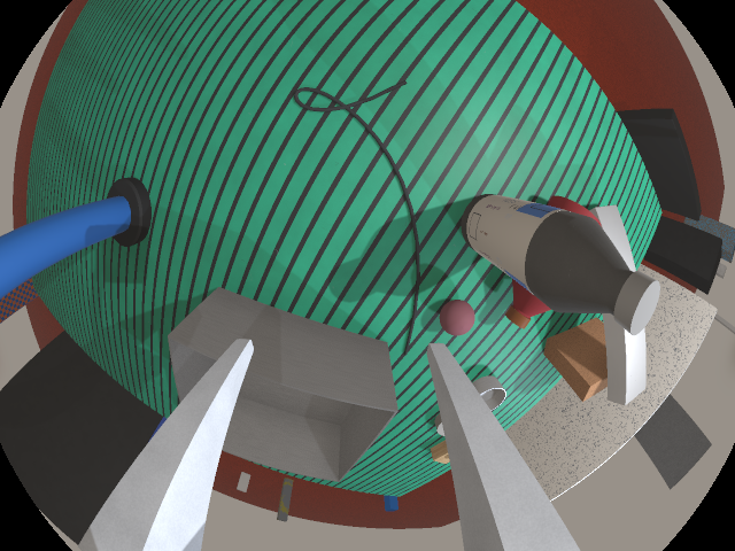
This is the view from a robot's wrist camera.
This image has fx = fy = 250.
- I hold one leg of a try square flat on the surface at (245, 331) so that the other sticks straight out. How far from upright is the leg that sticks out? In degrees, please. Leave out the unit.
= 90
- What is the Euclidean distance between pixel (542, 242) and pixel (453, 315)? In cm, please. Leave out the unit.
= 14.0
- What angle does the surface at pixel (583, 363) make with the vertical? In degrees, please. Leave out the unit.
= 0
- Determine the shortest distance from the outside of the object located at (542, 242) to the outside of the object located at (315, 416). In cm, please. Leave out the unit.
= 14.7
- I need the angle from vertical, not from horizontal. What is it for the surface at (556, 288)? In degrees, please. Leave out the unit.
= 27
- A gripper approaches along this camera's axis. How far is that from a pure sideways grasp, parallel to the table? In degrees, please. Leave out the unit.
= 68
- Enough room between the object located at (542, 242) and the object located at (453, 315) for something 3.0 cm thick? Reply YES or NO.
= YES.
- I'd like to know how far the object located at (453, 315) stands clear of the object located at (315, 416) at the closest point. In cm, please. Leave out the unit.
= 6.6
